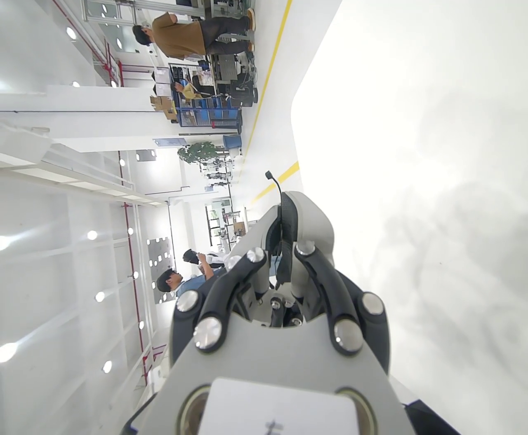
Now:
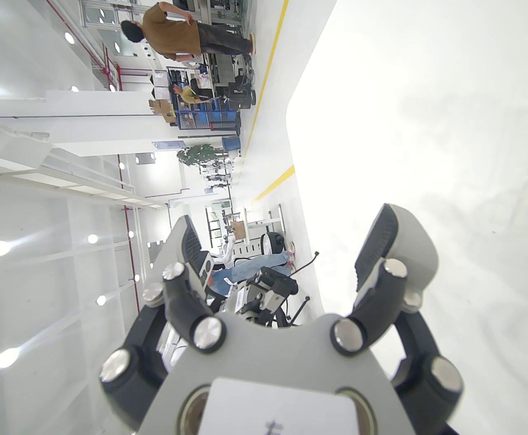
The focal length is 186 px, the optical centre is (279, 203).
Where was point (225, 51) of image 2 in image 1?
[228, 50]
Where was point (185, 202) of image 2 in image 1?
[185, 199]
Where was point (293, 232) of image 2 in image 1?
hidden
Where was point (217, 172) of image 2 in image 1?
[217, 170]
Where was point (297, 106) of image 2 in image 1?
[302, 102]
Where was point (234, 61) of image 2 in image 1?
[236, 59]
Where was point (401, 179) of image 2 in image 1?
[417, 176]
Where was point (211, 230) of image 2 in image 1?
[211, 228]
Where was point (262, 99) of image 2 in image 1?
[264, 98]
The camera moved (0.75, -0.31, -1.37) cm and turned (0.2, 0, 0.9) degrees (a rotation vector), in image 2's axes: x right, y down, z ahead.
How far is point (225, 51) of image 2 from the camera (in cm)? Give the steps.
In image 1: (228, 50)
Lens distortion: small
With the camera's turn undone = (228, 50) rotated by (-0.2, 0, -0.9) degrees = (226, 52)
Disparity in x = 226 - 225 = 1 px, too small to triangulate
Depth by eye ≈ 296.5 cm
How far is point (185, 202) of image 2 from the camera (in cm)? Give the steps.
In image 1: (185, 199)
Lens distortion: small
With the camera's turn undone = (185, 199) rotated by (-0.2, 0, -0.9) degrees = (185, 201)
Disparity in y = 201 - 202 = -1 px, too small to triangulate
Depth by eye ≈ 627.3 cm
